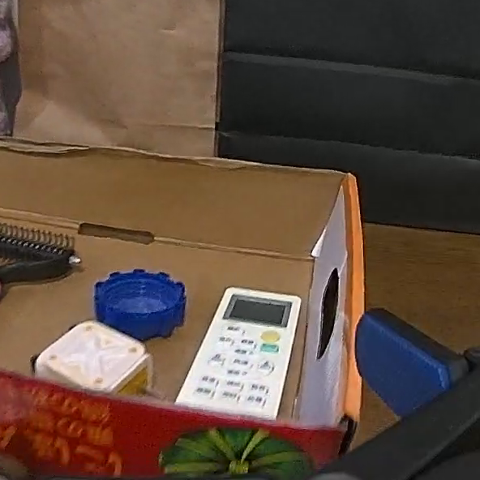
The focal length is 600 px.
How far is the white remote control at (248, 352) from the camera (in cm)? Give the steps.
True span: about 4.7 cm
Opposite edges: (202, 343), (289, 361)
Span in pixels = sqrt((289 - 202)^2 + (361 - 343)^2) = 89 px
Distance = focal length * true span / span in pixels = 600 * 4.7 / 89 = 31.7 cm
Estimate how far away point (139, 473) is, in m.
0.22
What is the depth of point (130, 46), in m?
0.52
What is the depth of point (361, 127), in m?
0.45
